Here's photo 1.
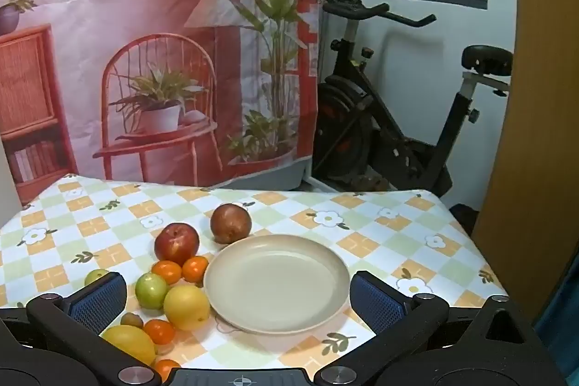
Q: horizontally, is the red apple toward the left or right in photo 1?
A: Left.
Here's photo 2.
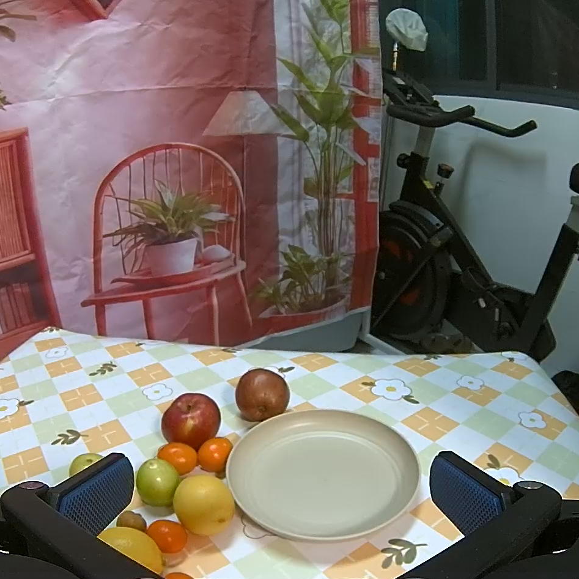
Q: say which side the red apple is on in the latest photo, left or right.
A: Left.
